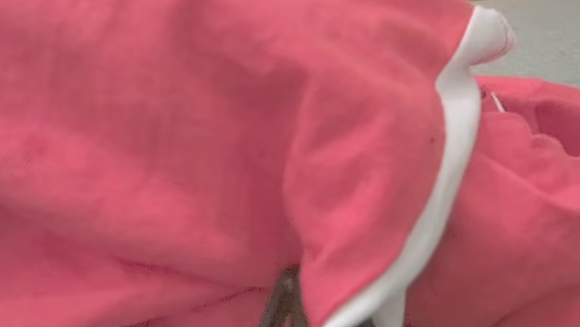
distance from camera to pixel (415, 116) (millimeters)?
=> 91 millimetres
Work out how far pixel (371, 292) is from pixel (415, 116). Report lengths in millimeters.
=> 32 millimetres
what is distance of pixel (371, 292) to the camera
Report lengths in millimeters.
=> 83 millimetres
